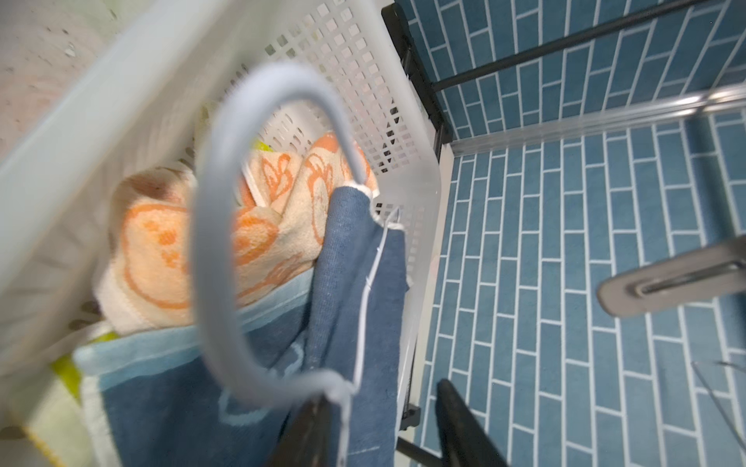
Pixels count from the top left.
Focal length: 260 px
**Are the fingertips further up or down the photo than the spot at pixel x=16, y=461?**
Up.

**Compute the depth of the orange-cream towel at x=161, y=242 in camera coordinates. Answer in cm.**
11.6 centimetres.

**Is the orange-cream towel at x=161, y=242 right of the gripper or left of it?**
Left.

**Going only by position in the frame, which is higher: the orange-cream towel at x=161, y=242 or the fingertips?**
The orange-cream towel at x=161, y=242.

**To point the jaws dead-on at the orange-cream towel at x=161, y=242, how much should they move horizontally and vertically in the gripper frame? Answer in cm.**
Left 9.7 centimetres, up 3.6 centimetres.

